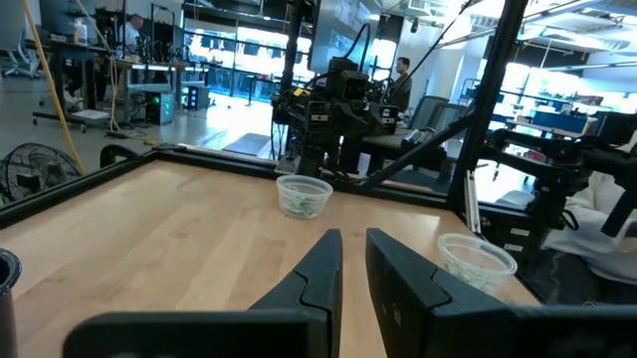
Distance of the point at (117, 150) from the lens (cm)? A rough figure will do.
Depth: 68 centimeters.

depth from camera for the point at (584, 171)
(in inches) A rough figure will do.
Approximately 30 inches.

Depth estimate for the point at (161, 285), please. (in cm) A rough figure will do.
I'd estimate 36 centimeters.

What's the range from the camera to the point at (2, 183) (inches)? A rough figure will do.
That's 61 inches.

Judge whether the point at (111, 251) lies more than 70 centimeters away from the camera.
No

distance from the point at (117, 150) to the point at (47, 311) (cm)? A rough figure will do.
Around 46 centimeters.

